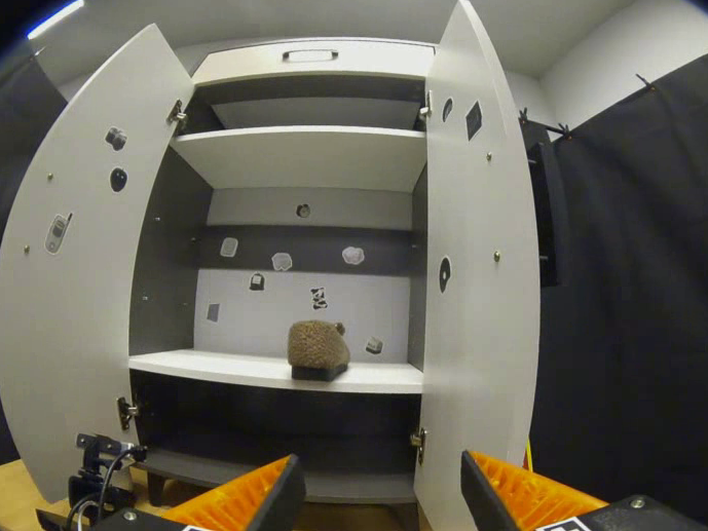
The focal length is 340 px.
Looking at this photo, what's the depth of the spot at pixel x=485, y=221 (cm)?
Roughly 26.2 cm from the viewpoint.
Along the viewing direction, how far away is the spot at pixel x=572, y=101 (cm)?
Close to 145.9 cm.
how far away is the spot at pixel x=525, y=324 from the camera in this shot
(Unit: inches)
Somewhere near 7.2 in.
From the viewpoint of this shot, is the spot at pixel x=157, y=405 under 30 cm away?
No.
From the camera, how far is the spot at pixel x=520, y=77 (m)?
It's 1.735 m away.
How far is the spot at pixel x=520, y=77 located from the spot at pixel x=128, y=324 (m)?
Straight line: 2.572 m.
